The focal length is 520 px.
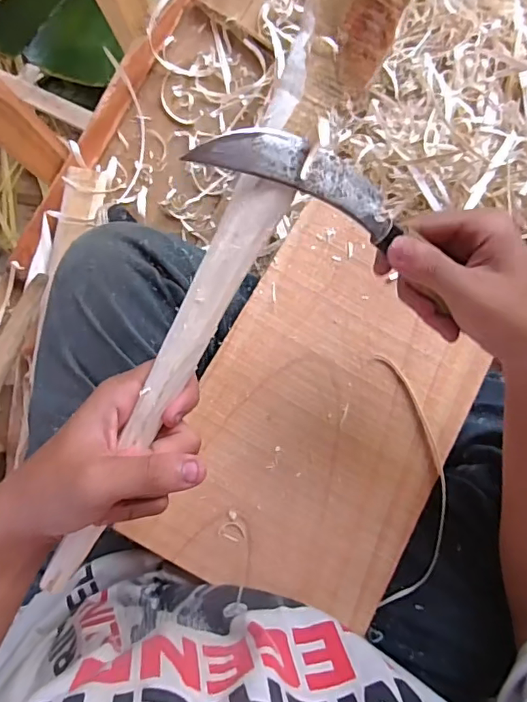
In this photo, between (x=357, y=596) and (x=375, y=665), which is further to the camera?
(x=357, y=596)

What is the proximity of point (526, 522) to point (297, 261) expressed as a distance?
0.842 ft

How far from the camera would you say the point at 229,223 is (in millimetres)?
267

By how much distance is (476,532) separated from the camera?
40.2cm

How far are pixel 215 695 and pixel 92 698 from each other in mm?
68

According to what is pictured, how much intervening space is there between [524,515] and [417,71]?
1.616ft

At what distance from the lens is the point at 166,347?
0.912 ft

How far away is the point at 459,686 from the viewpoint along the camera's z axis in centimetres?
40.1

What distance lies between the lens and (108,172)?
607 mm

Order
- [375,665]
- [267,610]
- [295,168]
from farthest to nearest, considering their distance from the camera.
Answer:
[267,610] → [375,665] → [295,168]

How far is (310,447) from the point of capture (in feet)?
1.35

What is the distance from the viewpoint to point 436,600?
0.41 meters

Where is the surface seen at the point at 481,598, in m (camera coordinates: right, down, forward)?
(0.167, 0.190, 0.397)

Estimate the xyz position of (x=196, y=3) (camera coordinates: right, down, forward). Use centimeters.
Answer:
(-8.0, -41.6, 62.2)

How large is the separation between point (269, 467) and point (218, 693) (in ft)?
0.51

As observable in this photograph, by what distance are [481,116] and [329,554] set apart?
48.8 cm

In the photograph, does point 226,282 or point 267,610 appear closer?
point 226,282

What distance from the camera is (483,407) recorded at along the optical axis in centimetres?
43.5

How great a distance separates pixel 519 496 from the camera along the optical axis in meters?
0.35

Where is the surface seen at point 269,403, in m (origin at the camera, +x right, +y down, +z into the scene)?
(0.005, 0.042, 0.415)

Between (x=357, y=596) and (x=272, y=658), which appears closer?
(x=272, y=658)

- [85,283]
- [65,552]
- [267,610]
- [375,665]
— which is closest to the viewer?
[65,552]

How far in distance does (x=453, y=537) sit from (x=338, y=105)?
0.33 m
